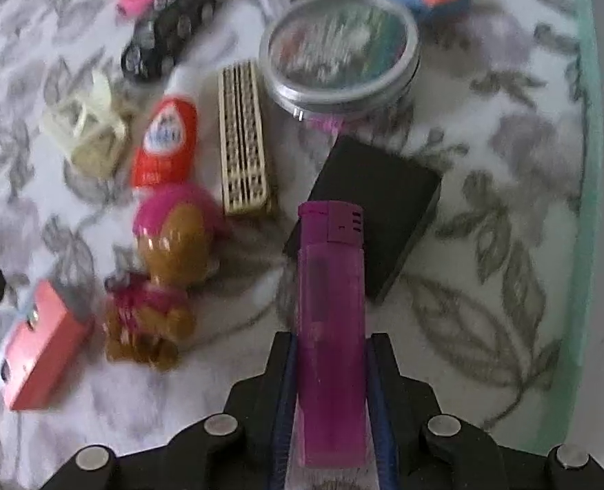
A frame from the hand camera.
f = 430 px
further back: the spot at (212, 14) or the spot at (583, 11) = The spot at (212, 14).
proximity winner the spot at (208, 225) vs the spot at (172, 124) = The spot at (208, 225).
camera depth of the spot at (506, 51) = 180 millimeters.
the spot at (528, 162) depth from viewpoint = 163 millimeters.
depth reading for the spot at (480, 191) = 165 millimeters.
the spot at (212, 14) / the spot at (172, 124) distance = 96 millimeters.
